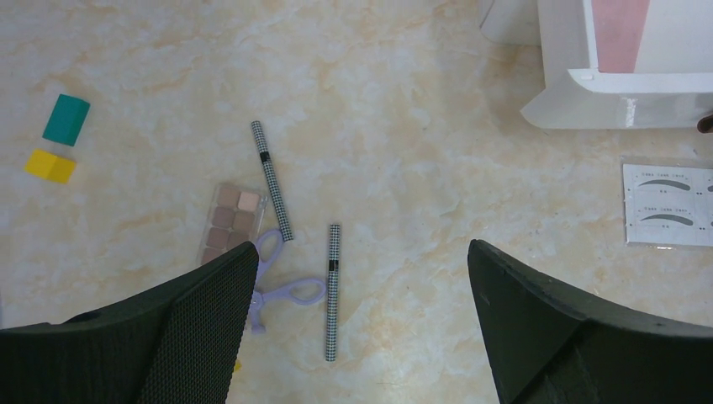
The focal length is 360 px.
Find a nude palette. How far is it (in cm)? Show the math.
Position in the image: (239, 204)
Edges: (207, 222), (256, 235)
Size in pixels = sqrt((256 - 207)^2 + (235 - 222)^2) = 51 px
Real size: about 5.2 cm
Depth = focal length * real size / size in pixels = 360 * 5.2 / 51 = 36.7 cm
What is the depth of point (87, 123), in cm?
38.5
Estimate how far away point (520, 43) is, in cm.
39.6
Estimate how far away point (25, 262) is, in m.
0.36
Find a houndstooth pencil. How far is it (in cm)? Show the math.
Position in the image: (261, 143)
Edges: (255, 121), (288, 240)
Size in pixels = sqrt((288 - 255)^2 + (240 - 121)^2) = 123 px
Real size: about 12.8 cm
Depth = focal length * real size / size in pixels = 360 * 12.8 / 123 = 37.5 cm
